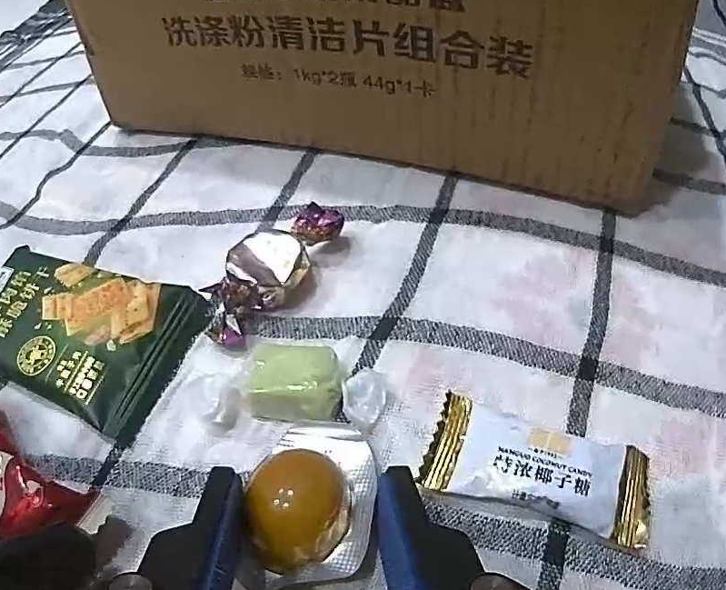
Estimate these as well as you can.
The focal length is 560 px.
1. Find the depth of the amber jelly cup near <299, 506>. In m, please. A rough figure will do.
Somewhere near 0.11 metres.
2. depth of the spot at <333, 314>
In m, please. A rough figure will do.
I'd say 0.17 metres.
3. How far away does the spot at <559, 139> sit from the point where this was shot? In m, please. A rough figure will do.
About 0.17 metres from the camera.
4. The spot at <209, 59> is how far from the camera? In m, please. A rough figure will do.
It's 0.19 metres away.
